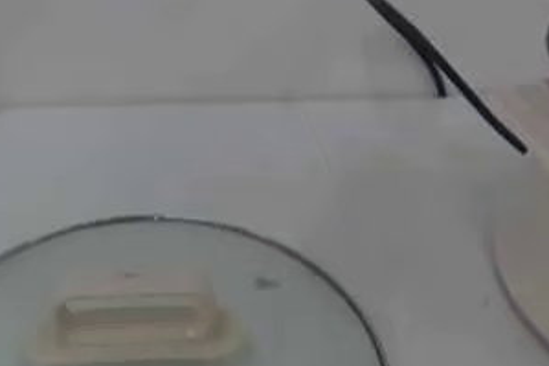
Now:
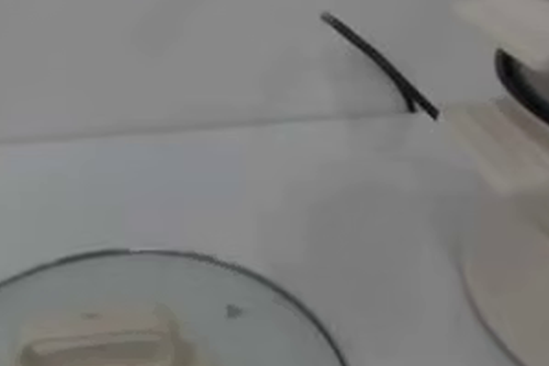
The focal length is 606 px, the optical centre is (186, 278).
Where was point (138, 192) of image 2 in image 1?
[167, 161]
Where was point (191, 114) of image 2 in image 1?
[222, 87]
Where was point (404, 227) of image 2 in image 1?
[435, 209]
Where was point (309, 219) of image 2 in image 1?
[339, 197]
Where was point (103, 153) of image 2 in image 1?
[131, 122]
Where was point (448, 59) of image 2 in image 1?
[485, 44]
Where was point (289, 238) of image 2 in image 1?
[318, 214]
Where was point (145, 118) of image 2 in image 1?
[175, 89]
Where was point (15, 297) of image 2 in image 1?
[43, 258]
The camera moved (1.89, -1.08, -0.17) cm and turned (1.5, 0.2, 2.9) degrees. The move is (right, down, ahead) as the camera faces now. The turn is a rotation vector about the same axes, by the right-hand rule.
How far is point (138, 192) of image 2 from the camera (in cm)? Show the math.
In image 1: (167, 161)
Lens distortion: small
Corrected for the turn = (167, 161) rotated by (-1.5, -0.2, -2.9) degrees = (160, 179)
Disparity in x = 160 − 138 = 22 px
Pixels from centre = 160 − 186 = -26 px
Depth = (focal length × move right − pixels from centre × move ahead) ÷ disparity = (606 × 1.89 − (-26) × (-0.17)) ÷ 22 = (1145.34 − 4.42) ÷ 22 = 1140.92 ÷ 22 = 51.9 cm
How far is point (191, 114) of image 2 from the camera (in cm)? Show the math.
In image 1: (222, 87)
Lens distortion: small
Corrected for the turn = (222, 87) rotated by (-1.5, -0.2, -2.9) degrees = (210, 103)
Disparity in x = 210 − 191 = 19 px
Pixels from centre = 210 − 186 = 24 px
Depth = (focal length × move right − pixels from centre × move ahead) ÷ disparity = (606 × 1.89 − 24 × (-0.17)) ÷ 19 = (1145.34 − (-4.08)) ÷ 19 = 1149.42 ÷ 19 = 60.5 cm
